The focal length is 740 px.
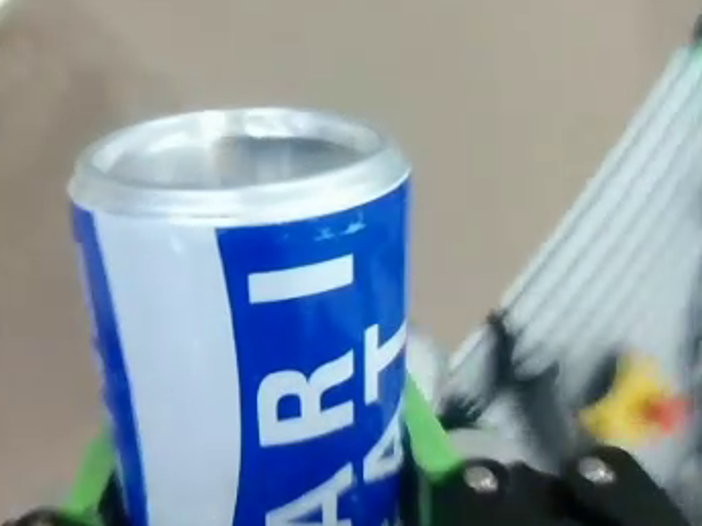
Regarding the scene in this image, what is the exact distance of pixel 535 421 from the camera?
68.8 centimetres

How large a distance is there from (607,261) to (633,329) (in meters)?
0.094

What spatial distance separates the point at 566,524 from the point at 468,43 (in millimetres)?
386

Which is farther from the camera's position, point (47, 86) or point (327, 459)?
point (47, 86)

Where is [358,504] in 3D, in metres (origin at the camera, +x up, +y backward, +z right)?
(-0.037, -0.111, 0.002)

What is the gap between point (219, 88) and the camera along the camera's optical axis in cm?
38.7

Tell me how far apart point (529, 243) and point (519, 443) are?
29.9 cm

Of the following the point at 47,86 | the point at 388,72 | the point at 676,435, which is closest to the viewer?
the point at 47,86

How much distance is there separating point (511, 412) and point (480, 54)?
387 mm

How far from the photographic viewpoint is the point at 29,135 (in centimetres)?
35.0

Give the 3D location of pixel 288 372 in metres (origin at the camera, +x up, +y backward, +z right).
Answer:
(-0.014, -0.097, -0.008)

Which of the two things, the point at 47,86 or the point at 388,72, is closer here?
the point at 47,86

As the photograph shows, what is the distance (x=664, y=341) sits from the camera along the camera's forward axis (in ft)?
2.594

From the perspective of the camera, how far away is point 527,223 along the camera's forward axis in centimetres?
49.6

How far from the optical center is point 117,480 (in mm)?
117

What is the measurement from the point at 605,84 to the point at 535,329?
0.278m

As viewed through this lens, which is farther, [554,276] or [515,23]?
[554,276]

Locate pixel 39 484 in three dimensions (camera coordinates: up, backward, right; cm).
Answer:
(-13.4, -39.7, -17.8)

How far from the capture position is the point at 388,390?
109 millimetres

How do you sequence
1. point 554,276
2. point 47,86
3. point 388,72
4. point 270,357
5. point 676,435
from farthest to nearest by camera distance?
point 676,435 → point 554,276 → point 388,72 → point 47,86 → point 270,357

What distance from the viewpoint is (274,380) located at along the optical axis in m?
0.097

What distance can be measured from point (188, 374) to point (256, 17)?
0.327m

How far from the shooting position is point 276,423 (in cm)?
10.0
